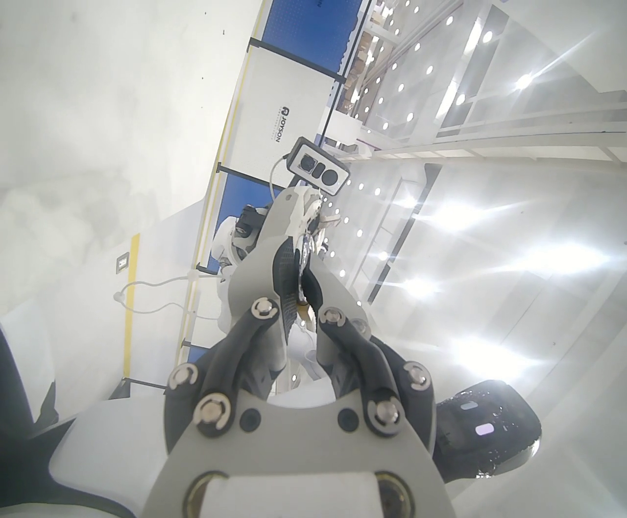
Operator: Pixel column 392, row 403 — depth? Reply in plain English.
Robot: 0.06 meters.
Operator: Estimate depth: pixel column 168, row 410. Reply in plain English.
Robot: Roughly 0.06 meters.
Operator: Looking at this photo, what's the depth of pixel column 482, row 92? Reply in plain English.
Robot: Maybe 3.70 meters.
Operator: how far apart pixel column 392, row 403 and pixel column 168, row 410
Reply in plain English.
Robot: Around 0.06 meters, point to point.
